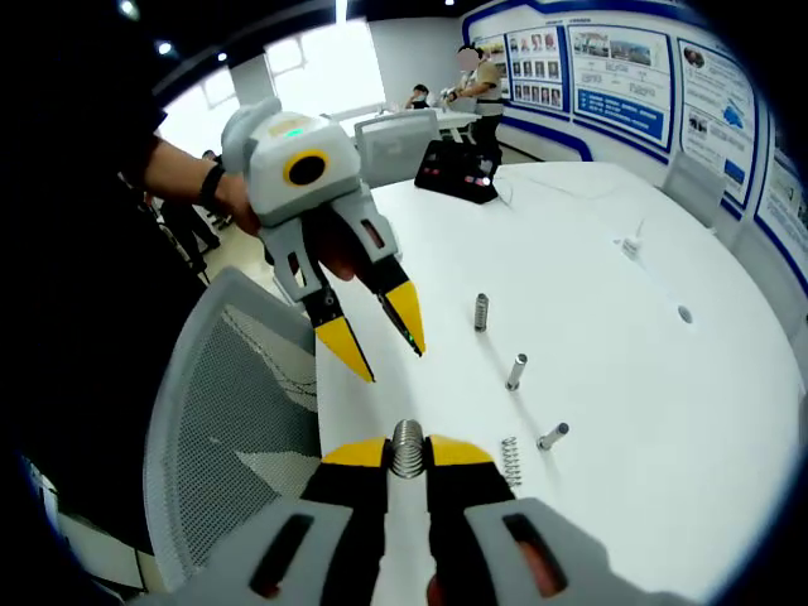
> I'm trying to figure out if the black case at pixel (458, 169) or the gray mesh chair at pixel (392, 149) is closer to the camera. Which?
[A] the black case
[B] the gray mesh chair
A
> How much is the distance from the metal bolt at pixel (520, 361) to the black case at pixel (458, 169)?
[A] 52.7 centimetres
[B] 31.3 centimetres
A
